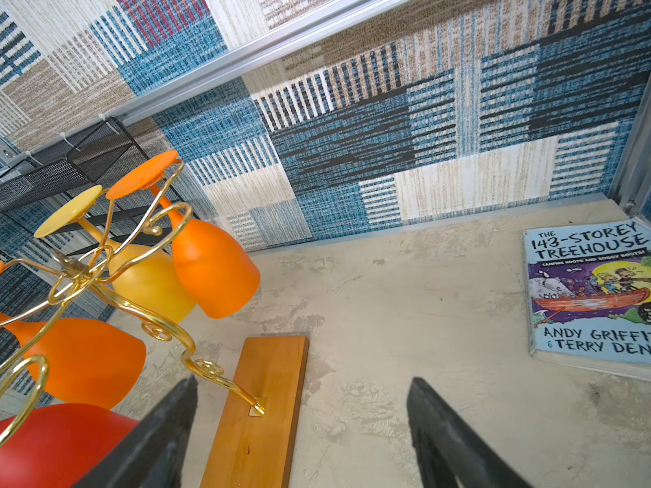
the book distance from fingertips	41.9 cm.
